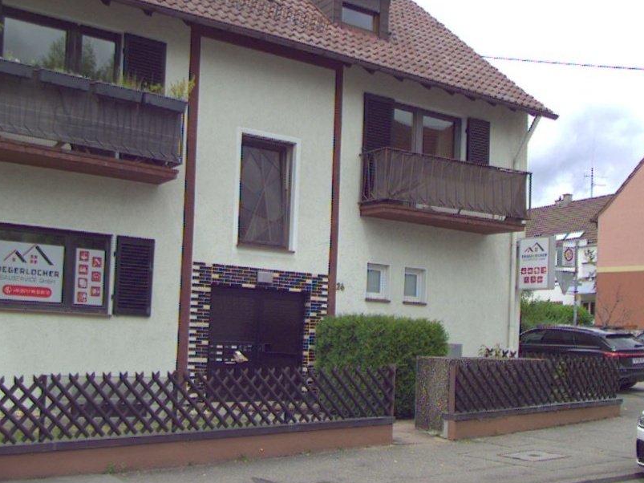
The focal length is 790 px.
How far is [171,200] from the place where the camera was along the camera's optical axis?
43.7 feet

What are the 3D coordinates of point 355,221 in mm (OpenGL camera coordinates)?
(627, 375, -15666)

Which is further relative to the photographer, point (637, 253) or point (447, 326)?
point (637, 253)

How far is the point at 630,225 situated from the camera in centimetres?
4174

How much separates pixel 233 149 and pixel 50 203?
351cm

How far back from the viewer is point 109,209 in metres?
12.6

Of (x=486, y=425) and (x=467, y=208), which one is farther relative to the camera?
(x=467, y=208)

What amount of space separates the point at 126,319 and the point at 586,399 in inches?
313

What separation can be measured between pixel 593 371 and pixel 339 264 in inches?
192

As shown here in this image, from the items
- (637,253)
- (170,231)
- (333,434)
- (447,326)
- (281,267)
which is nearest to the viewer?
(333,434)

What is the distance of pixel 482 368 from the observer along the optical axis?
12.6 meters

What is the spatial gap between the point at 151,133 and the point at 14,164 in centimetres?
214

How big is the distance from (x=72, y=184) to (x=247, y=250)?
3.35 m

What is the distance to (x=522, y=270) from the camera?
1784cm

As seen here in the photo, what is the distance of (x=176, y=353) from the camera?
13.2m

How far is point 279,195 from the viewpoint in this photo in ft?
49.0

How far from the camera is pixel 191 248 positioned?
13.5m

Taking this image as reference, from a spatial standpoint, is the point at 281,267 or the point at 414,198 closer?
the point at 281,267

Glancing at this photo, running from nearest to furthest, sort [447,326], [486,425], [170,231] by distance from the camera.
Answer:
[486,425]
[170,231]
[447,326]

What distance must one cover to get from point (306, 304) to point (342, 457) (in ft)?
18.2

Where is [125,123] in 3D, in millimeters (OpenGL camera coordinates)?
(-3036, 1738, -12054)

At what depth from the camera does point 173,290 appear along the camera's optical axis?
520 inches

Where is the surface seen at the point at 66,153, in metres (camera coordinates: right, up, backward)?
(-3.77, 1.25, -11.41)
